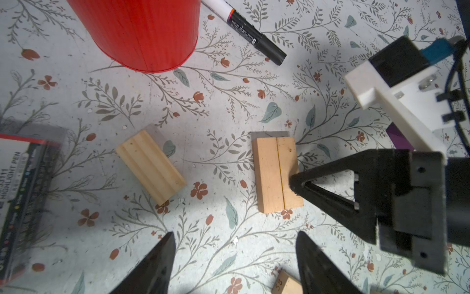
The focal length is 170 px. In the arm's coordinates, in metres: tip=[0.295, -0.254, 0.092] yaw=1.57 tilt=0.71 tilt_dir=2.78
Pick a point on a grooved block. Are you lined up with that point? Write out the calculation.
Grooved block: at (150, 168)
Where the gripper would land if lowered straight down: (210, 215)
Offset right in the image ≈ -0.057 m
Offset up in the image ≈ 0.043 m
Image right, in the arm's axes = (cos(yaw), sin(yaw)) = (cos(1.57), sin(1.57)) = (0.001, 1.000)
Image up, in the arm's axes = (-sin(yaw), cos(yaw)) = (-1.000, 0.001)
Move = offset right * image right + offset up * image up = -0.057 * (0.001, 1.000) + 0.043 * (-1.000, 0.001) = (-0.043, -0.057) m
Goal = tip + move = (0.295, -0.254) + (-0.043, -0.057) = (0.252, -0.311) m
Distance to move = sqrt((-0.043)^2 + (-0.057)^2) = 0.071 m
Lined up (within 0.02 m)? 0.071 >= 0.02, so no
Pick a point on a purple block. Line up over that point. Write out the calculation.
Purple block: at (398, 138)
Where the gripper would land if lowered straight down: (210, 215)
Offset right in the image ≈ 0.289 m
Offset up in the image ≈ 0.091 m
Image right, in the arm's axes = (cos(yaw), sin(yaw)) = (cos(1.57), sin(1.57)) = (0.001, 1.000)
Image up, in the arm's axes = (-sin(yaw), cos(yaw)) = (-1.000, 0.001)
Move = offset right * image right + offset up * image up = 0.289 * (0.001, 1.000) + 0.091 * (-1.000, 0.001) = (-0.091, 0.289) m
Goal = tip + move = (0.295, -0.254) + (-0.091, 0.289) = (0.204, 0.035) m
Distance to move = sqrt((-0.091)^2 + 0.289^2) = 0.303 m
Lined up before moving (within 0.02 m)? 0.303 >= 0.02, so no
